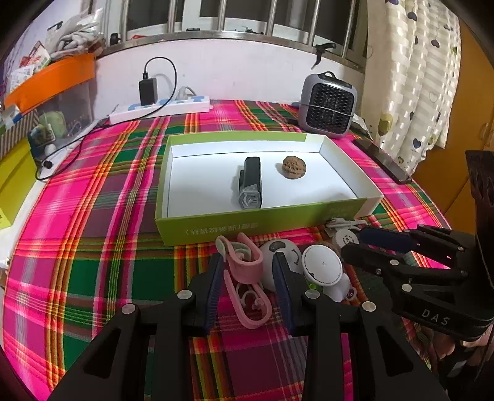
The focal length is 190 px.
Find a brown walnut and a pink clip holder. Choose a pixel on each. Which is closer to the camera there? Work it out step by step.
Brown walnut: at (294, 166), depth ≈ 22.2 cm
Pink clip holder: at (244, 262), depth ≈ 12.0 cm
Compare the depths: 12.0 < 22.2
Closer to the camera: pink clip holder
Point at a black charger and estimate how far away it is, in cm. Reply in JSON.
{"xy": [148, 92], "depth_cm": 34.2}
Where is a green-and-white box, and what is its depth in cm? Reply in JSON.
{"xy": [262, 220], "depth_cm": 15.6}
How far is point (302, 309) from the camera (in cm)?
7.1
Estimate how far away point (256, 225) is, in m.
0.159
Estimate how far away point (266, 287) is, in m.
0.134
